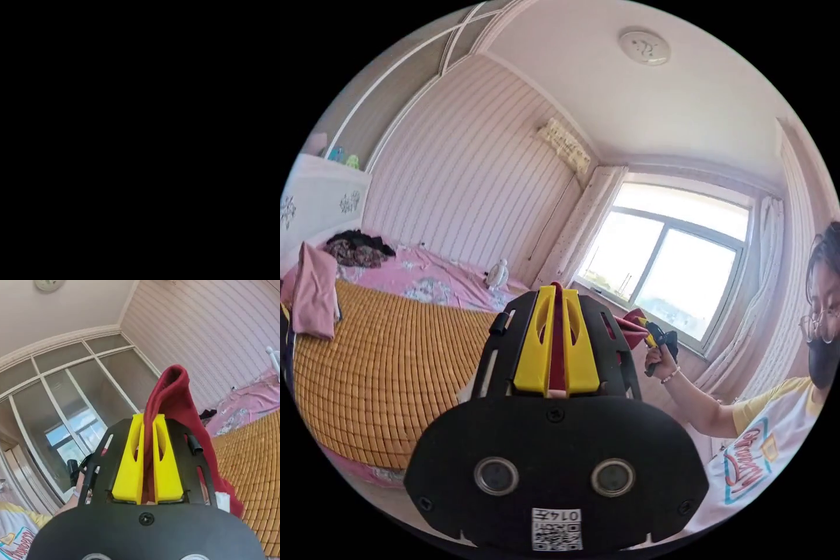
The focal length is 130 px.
Q: Using depth, how far is the surface at (27, 429) from the surface at (44, 384), in feet?
A: 2.8 feet
Q: Using depth, how far is the surface at (73, 360) from the surface at (64, 358), in feet?
A: 0.7 feet
Q: Using depth, how far is the surface at (75, 408) from the surface at (228, 342), in feet?
A: 9.2 feet
Q: Give me the depth of the surface at (64, 358). In feet, please.
A: 7.9 feet
Q: So how far away from us is the surface at (44, 384) in this picture, in feet?
A: 6.9 feet
Q: At what distance from the camera does the surface at (228, 342) appear, in feet?
A: 5.2 feet
